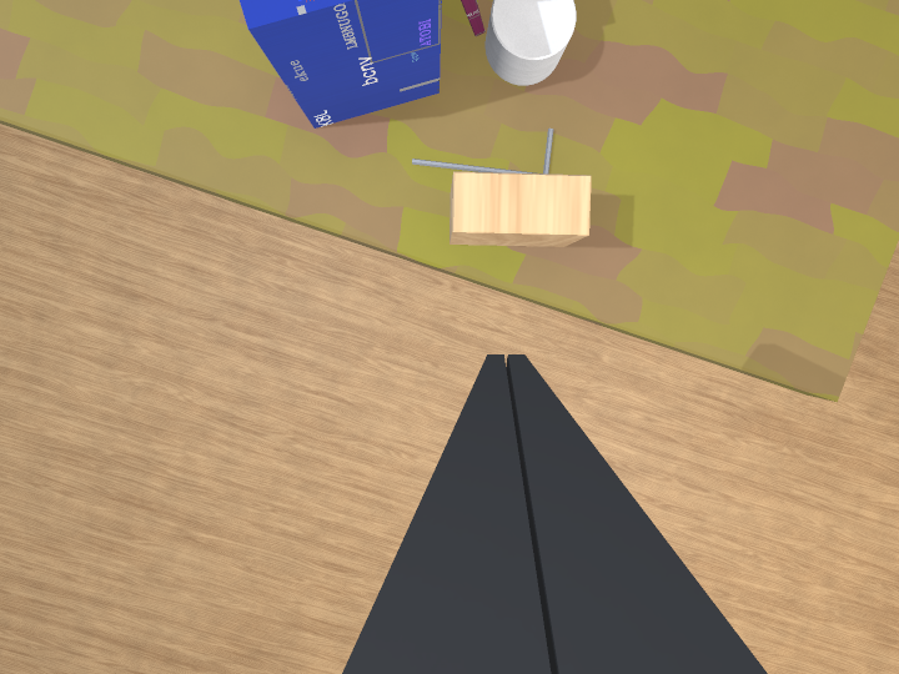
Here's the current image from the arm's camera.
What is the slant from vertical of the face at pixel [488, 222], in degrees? 90
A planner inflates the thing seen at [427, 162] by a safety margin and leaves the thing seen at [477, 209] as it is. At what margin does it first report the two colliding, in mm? 10
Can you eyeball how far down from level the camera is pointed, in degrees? 86
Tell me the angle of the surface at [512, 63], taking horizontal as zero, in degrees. 90
